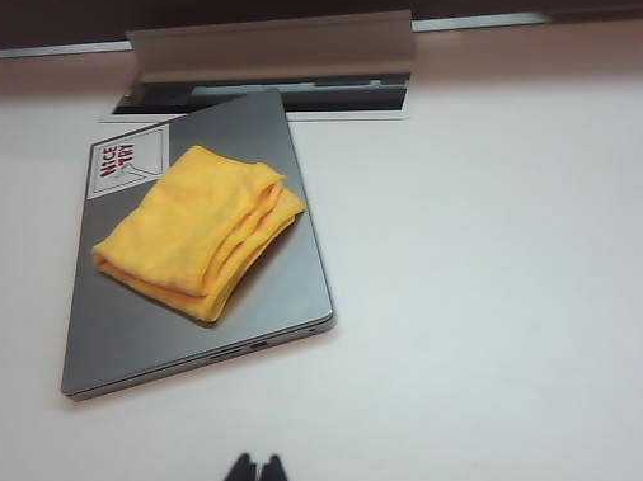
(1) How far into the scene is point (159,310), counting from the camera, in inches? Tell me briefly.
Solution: The range from the camera to point (159,310) is 19.3 inches.
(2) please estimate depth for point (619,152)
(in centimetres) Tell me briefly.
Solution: Relative to the camera, point (619,152) sits at a depth of 51.4 centimetres.
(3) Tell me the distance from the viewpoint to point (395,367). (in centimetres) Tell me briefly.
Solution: Along the camera's viewing axis, point (395,367) is 43.0 centimetres out.
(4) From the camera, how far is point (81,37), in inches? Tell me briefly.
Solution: Point (81,37) has a depth from the camera of 31.8 inches.
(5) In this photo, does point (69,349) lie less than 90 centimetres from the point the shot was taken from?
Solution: yes
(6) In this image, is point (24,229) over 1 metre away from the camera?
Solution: no
